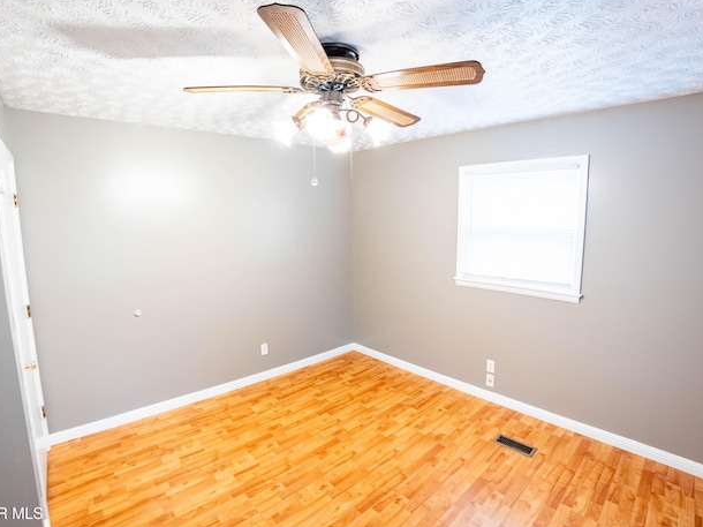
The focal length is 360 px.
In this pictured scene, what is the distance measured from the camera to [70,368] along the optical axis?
8.75 feet

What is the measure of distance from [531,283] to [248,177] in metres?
2.73

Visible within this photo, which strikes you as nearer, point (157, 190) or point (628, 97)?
point (628, 97)

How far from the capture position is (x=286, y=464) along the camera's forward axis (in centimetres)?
246

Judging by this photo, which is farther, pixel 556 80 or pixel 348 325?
pixel 348 325

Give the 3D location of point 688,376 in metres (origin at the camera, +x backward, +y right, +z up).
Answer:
(-2.34, 2.17, -0.73)

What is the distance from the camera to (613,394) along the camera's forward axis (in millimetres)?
2642

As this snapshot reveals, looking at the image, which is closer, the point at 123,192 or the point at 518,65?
the point at 518,65

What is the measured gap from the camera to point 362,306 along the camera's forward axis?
440 cm

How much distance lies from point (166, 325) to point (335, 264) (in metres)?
1.92

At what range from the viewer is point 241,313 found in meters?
3.50

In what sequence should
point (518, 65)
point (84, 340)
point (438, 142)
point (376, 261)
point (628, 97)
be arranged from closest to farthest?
point (518, 65) < point (628, 97) < point (84, 340) < point (438, 142) < point (376, 261)

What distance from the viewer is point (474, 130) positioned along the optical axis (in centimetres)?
317

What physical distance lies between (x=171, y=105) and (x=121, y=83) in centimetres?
41

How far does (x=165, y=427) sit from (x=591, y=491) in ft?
10.0

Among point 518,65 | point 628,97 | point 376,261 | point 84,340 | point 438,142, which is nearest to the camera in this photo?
point 518,65

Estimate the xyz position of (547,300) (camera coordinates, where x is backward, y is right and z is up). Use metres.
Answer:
(-2.89, 1.58, -0.30)

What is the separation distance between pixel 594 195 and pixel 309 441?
2778mm

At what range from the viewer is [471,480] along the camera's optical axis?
7.60ft

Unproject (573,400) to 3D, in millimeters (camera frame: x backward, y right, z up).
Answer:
(-2832, 1737, -1076)

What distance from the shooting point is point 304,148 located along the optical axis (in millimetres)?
3797

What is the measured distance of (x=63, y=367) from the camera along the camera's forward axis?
104 inches

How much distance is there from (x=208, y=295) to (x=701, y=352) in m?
3.68
